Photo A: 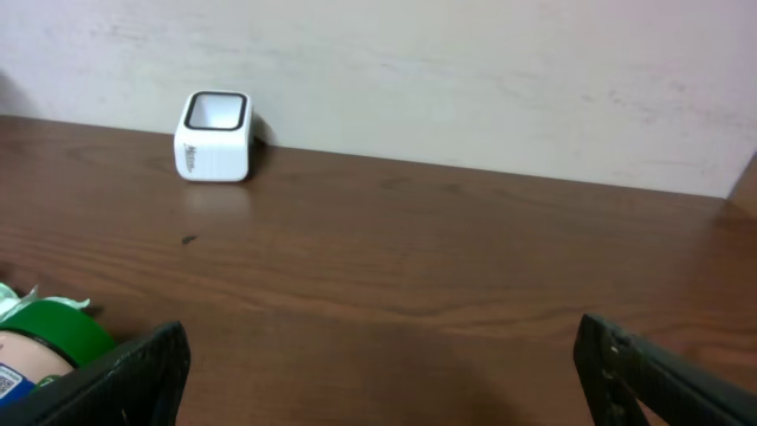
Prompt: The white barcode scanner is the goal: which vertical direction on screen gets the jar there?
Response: up

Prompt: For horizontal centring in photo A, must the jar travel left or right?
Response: right

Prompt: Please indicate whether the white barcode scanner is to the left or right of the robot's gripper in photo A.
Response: left

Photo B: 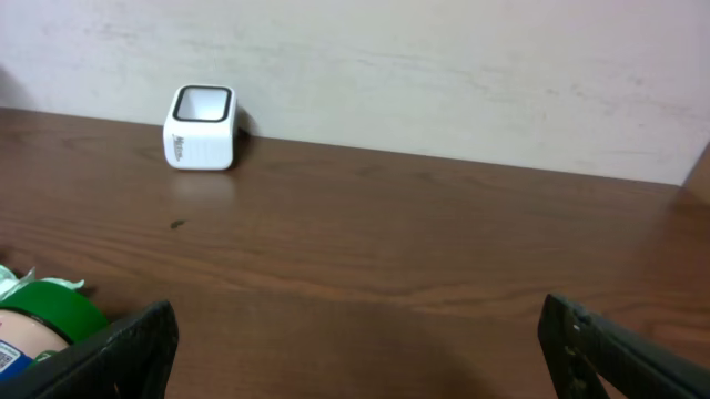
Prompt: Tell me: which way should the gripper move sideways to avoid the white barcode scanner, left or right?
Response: right

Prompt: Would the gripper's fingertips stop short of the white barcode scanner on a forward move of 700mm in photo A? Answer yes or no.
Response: no

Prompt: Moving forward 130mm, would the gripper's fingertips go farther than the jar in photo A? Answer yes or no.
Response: yes

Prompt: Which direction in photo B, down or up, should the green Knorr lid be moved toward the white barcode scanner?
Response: up

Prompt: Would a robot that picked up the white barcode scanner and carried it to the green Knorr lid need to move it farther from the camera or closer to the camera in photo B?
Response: closer

